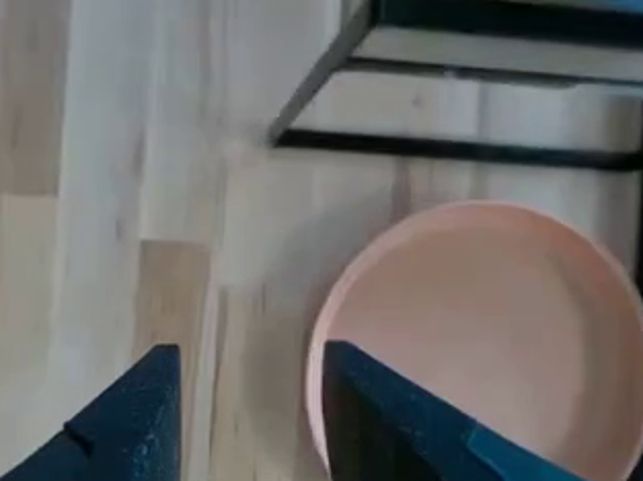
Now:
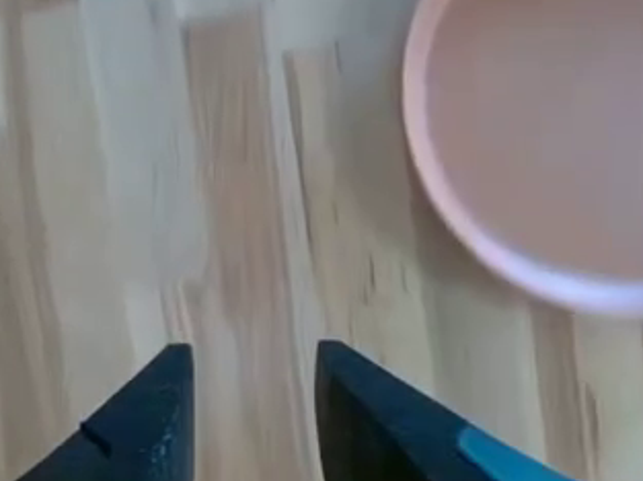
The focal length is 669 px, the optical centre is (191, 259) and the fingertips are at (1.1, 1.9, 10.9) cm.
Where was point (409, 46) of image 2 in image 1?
[328, 301]
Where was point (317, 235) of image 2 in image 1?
[217, 438]
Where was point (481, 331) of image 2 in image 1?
out of view
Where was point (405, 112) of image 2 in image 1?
[310, 348]
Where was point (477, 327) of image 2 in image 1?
out of view
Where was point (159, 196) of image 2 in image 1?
[91, 378]
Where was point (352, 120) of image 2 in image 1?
[265, 350]
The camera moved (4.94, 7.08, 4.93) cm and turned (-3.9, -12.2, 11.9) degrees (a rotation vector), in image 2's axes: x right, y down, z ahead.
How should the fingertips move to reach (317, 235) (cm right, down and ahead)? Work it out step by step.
Same point in image 1: (217, 438)
Lens distortion: small
Corrected for the turn = (217, 438) rotated by (3.9, 12.2, -11.9) degrees = (394, 371)
Parallax in y = 371 − 235 = 136 px
Pixels from centre = 371 − 259 = 112 px
Depth = (focal length × move down − pixels from centre × move ahead) ÷ parallax = (669 × 7.08 − 112 × 4.93) ÷ 136 = (4736.52 − 552.16) ÷ 136 = 4184.36 ÷ 136 = 30.8 cm
Right of the camera = (x − centre x) × depth ÷ focal length = (317 − 191) × 30.8 ÷ 669 = 5.8 cm
Down from the camera = (y − centre y) × depth ÷ focal length = (235 − 259) × 30.8 ÷ 669 = -1.1 cm
Offset = (right, down, depth) − fingertips = (5.8, -1.1, 30.8) − (1.1, 1.9, 10.9) = (4.7, -3.0, 19.9) cm
Is that point where the fingertips would close? no
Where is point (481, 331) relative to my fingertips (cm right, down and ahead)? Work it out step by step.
Same point in image 1: out of view, so can't triangulate
Depth by eye ≈ 29.4 cm
Right of the camera = (x − centre x) × depth ÷ focal length = (481 − 191) × 29.4 ÷ 669 = 12.7 cm
Down from the camera = (y − centre y) × depth ÷ focal length = (331 − 259) × 29.4 ÷ 669 = 3.2 cm
Offset = (right, down, depth) − fingertips = (12.7, 3.2, 29.4) − (1.1, 1.9, 10.9) = (11.6, 1.3, 18.5) cm
Is that point where the fingertips would close? no
